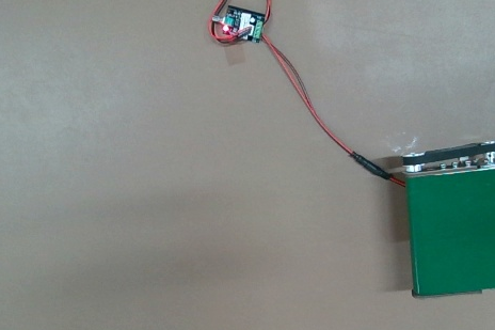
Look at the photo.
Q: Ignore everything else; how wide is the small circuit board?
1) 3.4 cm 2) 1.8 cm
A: 1
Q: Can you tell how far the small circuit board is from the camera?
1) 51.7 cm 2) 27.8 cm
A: 1
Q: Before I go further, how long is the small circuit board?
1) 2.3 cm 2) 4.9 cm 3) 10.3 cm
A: 2
